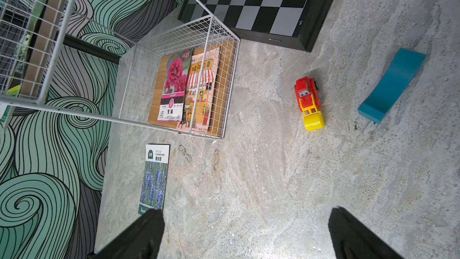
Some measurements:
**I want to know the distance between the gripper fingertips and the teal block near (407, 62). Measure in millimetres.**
231

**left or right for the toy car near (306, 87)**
right

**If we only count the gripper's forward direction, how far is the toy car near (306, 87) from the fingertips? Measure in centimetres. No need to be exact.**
18

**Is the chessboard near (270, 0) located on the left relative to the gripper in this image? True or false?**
False

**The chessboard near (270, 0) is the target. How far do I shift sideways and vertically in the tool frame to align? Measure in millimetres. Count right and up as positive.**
(47, 121)

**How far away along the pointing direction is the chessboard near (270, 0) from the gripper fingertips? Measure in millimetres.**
281

